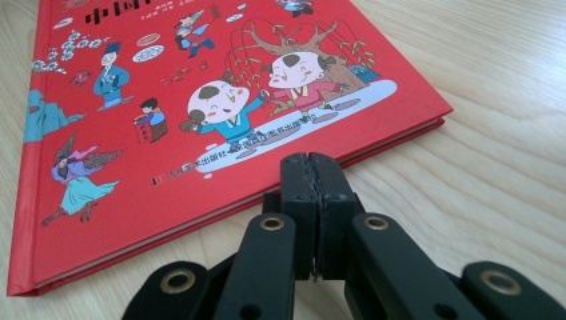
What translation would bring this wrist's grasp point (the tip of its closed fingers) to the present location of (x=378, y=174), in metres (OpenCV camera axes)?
(0.029, -0.001, 0.002)

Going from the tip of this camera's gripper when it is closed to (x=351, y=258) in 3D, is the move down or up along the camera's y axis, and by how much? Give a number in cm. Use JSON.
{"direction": "down", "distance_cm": 1.7}

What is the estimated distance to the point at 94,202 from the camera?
97 mm

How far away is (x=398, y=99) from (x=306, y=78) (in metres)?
0.04

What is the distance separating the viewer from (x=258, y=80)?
0.12 m

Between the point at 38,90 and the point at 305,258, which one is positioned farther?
the point at 38,90

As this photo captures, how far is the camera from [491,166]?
10.9 centimetres

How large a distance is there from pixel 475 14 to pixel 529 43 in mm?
30

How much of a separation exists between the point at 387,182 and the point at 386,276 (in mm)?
66

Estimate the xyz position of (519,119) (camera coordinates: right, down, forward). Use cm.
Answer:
(9.7, -1.6, 11.7)

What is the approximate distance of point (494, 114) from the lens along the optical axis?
0.12m

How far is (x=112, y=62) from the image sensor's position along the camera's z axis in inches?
6.11

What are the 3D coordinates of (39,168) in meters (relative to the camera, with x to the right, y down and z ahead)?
(-0.092, 0.003, 0.109)

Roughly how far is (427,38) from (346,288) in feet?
0.44

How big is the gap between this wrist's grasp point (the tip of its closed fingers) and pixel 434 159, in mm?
52

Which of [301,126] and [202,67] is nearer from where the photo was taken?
[301,126]

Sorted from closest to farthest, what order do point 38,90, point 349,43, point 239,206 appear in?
1. point 239,206
2. point 349,43
3. point 38,90

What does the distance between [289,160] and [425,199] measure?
55 mm

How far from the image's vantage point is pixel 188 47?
0.15 meters

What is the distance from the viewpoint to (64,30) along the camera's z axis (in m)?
0.18

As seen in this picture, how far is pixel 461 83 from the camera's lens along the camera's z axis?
130mm

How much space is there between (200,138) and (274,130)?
2.7 cm

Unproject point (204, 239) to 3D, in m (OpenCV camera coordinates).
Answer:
(-0.027, 0.028, 0.101)

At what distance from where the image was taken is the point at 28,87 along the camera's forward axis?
0.17 meters

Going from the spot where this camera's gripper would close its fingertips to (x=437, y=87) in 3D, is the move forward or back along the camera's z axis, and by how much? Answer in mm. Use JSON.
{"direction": "forward", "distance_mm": 18}

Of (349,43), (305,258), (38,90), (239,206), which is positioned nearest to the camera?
(305,258)

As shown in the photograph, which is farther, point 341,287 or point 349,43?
point 349,43
